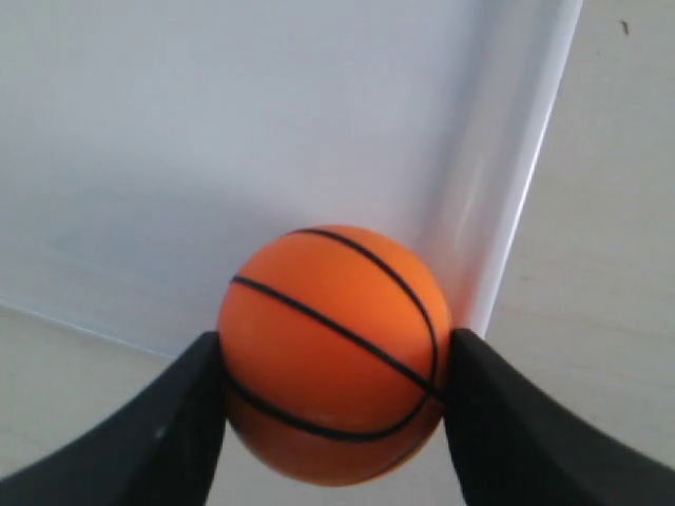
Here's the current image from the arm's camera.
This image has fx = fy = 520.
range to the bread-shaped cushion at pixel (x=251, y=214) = no bread-shaped cushion in view
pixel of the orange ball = (x=332, y=353)
